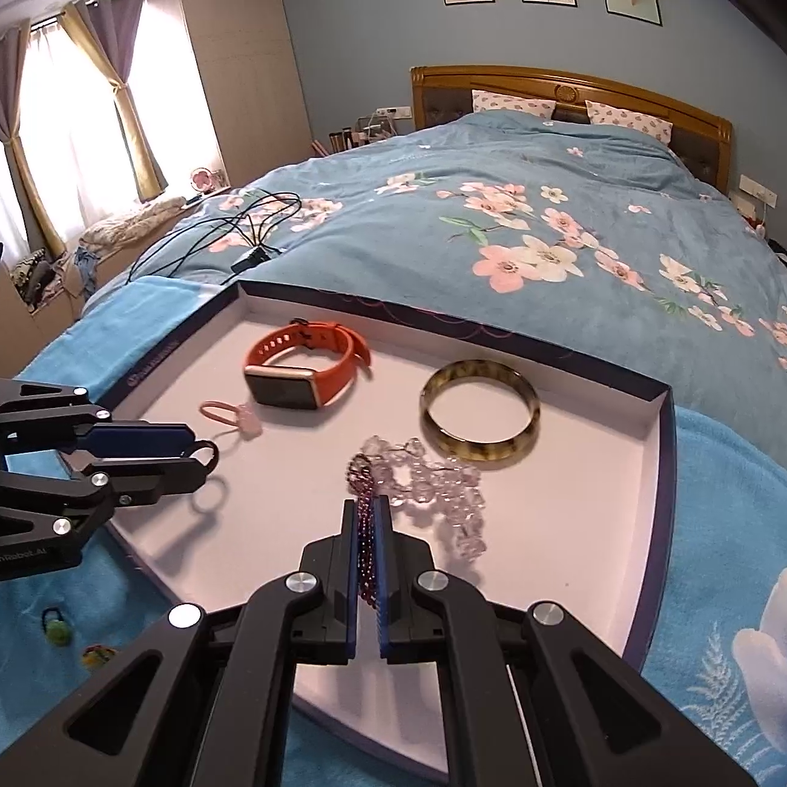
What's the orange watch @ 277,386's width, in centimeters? 7cm
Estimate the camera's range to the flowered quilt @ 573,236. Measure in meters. 0.47m
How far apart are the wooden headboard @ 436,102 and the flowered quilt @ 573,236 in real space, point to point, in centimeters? 184cm
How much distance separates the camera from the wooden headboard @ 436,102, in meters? 1.52m
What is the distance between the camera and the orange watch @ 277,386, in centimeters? 19cm
